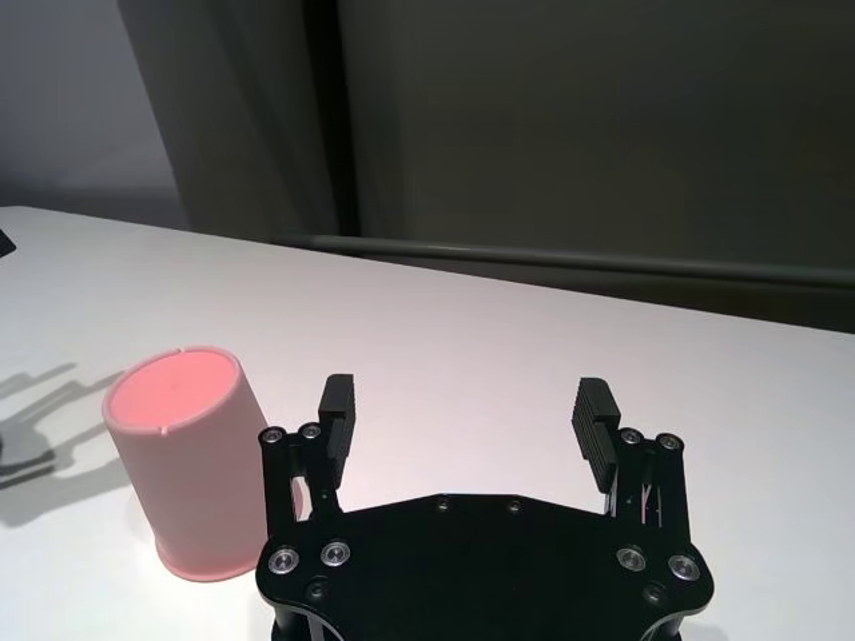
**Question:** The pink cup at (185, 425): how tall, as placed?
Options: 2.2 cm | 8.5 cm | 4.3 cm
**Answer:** 8.5 cm

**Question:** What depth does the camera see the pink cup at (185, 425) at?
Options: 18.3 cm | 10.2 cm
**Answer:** 18.3 cm

